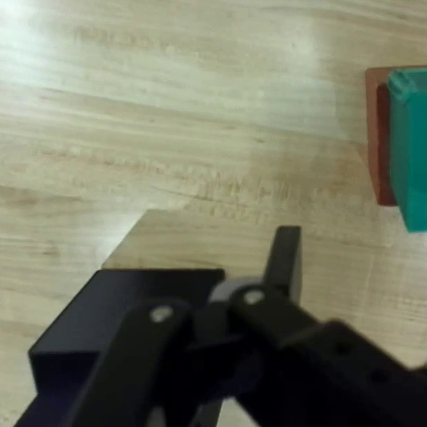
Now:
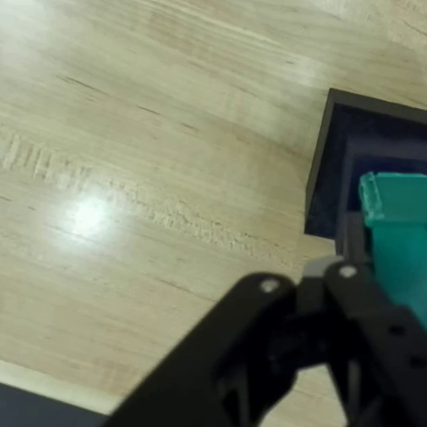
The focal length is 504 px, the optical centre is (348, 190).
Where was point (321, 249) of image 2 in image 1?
hidden
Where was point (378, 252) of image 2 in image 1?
moved
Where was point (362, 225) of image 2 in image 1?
on the gripper
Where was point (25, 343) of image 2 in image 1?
out of view
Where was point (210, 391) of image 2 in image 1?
on the gripper
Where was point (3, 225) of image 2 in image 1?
out of view
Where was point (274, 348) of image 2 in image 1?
on the gripper
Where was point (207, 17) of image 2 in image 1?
out of view
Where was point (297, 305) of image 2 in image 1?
on the gripper
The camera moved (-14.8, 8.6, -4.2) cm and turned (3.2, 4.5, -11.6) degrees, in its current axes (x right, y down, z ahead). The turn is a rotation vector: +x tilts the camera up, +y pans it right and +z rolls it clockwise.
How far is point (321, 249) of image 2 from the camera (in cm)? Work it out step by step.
Same point in image 1: hidden, so can't triangulate
Depth ~ 32.6 cm
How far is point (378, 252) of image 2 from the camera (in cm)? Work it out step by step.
Same point in image 1: it moved, so can't triangulate
Depth ~ 15.0 cm
